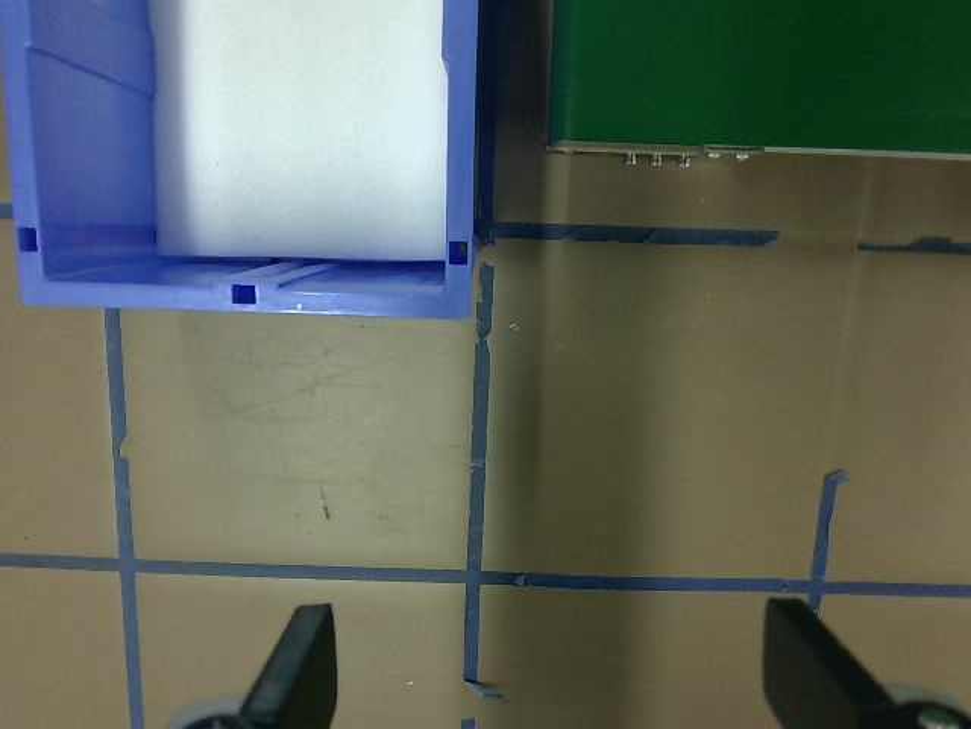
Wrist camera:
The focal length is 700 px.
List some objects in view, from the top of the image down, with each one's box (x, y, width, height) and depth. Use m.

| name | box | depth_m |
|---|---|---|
| white foam sheet | [150, 0, 298, 260] | 0.401 |
| blue plastic bin | [0, 0, 479, 317] | 0.331 |
| green box | [549, 0, 422, 156] | 0.355 |

